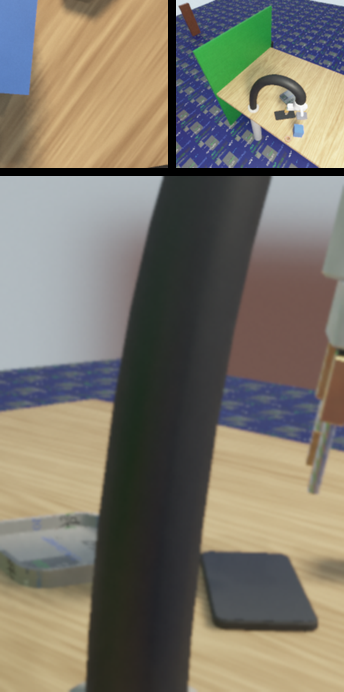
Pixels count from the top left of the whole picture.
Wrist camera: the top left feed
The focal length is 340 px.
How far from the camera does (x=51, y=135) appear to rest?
0.787 feet

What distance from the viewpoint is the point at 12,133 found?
233mm

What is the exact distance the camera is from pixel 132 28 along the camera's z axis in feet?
0.806

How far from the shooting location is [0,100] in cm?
22.9
